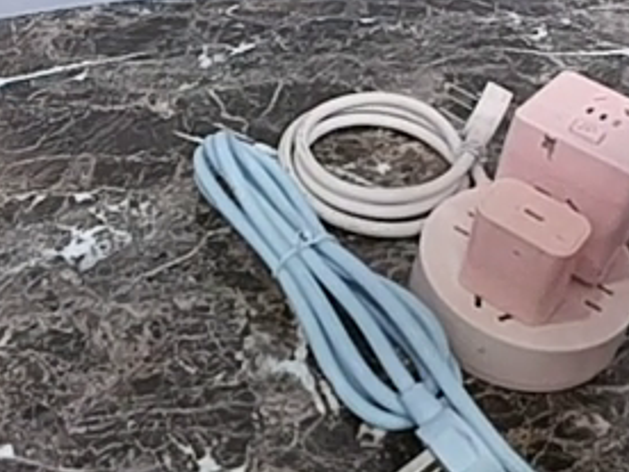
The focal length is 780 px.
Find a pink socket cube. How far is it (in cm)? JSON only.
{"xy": [529, 238], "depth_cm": 28.2}
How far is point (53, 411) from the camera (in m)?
0.283
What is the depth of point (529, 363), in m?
0.305
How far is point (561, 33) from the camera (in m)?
0.559
